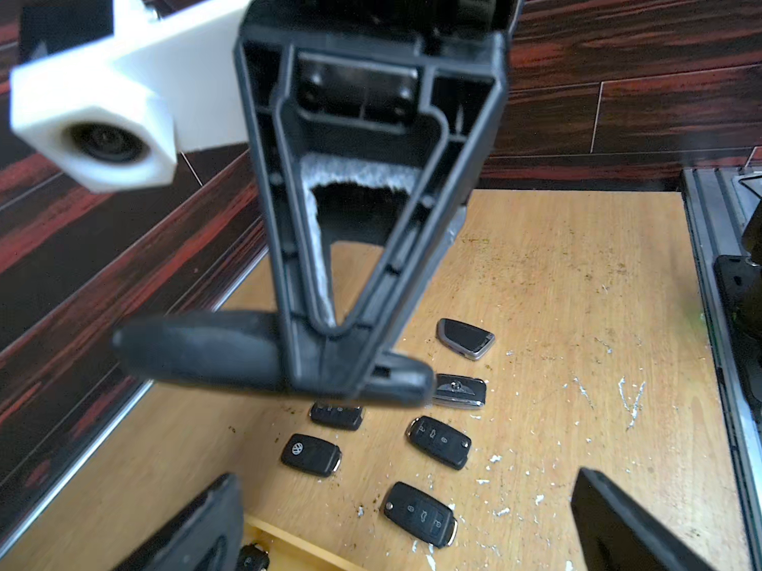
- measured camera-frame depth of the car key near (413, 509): 32.2 centimeters.
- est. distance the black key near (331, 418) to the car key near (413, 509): 13.3 centimeters.
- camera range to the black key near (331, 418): 40.1 centimeters.
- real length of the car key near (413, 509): 7.0 centimeters.
